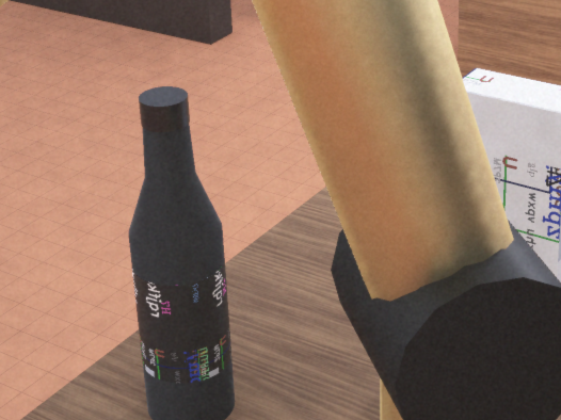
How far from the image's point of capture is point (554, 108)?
2.749ft

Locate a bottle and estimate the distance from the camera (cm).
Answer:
(179,275), 80.6 cm

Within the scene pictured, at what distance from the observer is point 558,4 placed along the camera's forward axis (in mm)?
2697

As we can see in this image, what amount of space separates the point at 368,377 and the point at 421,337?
327 mm

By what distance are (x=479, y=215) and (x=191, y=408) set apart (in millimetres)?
330

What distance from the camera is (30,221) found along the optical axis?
242.5 centimetres

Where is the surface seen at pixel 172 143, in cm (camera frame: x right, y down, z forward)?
(-6.5, -4.0, 77.9)

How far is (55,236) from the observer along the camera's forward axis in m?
2.372

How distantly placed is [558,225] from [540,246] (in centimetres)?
2.4

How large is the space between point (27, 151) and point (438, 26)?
221.4cm

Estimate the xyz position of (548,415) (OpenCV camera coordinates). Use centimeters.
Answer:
(12.9, 9.9, 62.8)

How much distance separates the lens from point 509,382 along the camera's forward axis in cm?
61.2

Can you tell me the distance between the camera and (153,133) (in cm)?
77.7

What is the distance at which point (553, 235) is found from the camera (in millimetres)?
876

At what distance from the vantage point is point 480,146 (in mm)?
592
